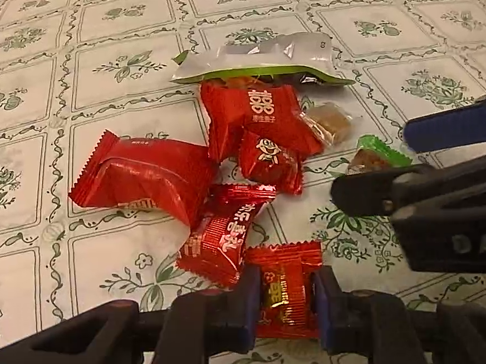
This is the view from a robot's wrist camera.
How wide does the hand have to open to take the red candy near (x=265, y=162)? 1.9 centimetres
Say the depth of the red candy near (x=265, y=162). 19.5 centimetres
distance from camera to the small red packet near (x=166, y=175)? 17.9 centimetres
